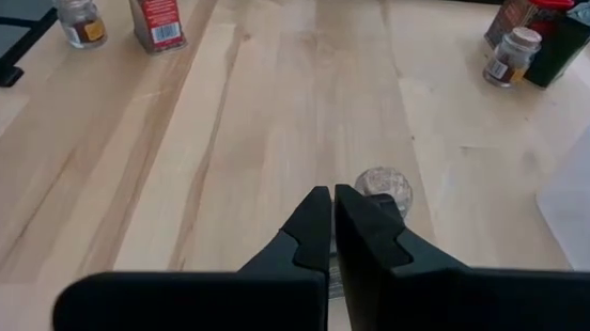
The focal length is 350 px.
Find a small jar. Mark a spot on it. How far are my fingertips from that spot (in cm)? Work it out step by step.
Where the fingertips would meet: pixel (329, 199), depth ≈ 10.9 cm
Small jar: pixel (76, 9), depth ≈ 36.8 cm
Ahead = object depth − fingertip depth = 36.8 − 10.9 = 25.9 cm
Right of the fingertips ≈ -24.6 cm
Down from the fingertips ≈ -15.9 cm
Distance = √(ahead² + right² + down²) = √(25.9² + (-24.6)² + (-15.9)²) = 39.1 cm
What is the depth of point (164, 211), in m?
0.268
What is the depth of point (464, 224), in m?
0.280
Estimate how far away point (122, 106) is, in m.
0.338
